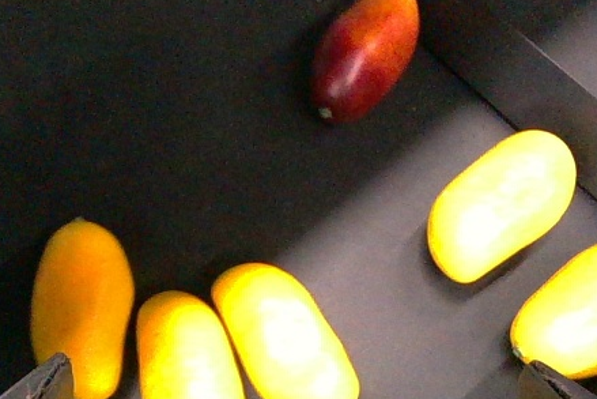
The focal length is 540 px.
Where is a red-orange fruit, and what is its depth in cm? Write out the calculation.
Location: (366, 45)
Edges: (315, 102), (416, 1)
Size in the image = sqrt((416 - 315)^2 + (102 - 1)^2) = 143 px
Real size ≈ 10.3 cm
Distance = focal length * real size / size in the image = 540 * 10.3 / 143 = 38.9 cm
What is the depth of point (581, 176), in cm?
36.5
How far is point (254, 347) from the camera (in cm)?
31.0
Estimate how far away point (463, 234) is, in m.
0.322
